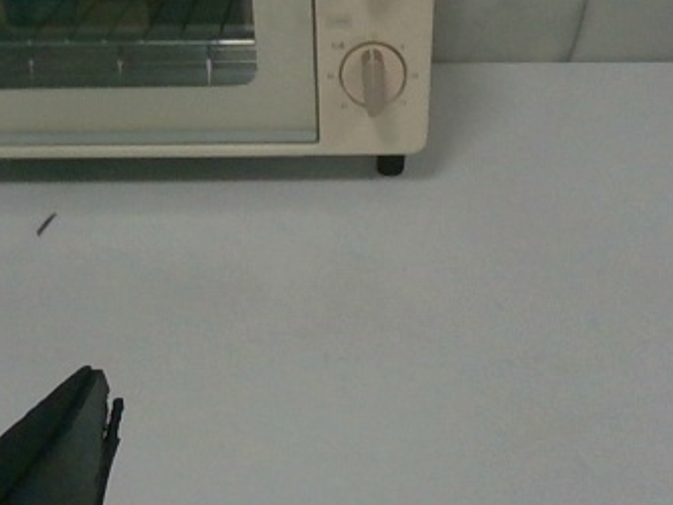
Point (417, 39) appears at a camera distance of 47.1 centimetres.
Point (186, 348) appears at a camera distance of 41.5 centimetres.
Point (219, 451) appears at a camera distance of 37.0 centimetres.
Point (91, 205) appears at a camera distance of 53.2 centimetres.
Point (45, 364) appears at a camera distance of 40.8 centimetres.
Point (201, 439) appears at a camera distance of 37.5 centimetres.
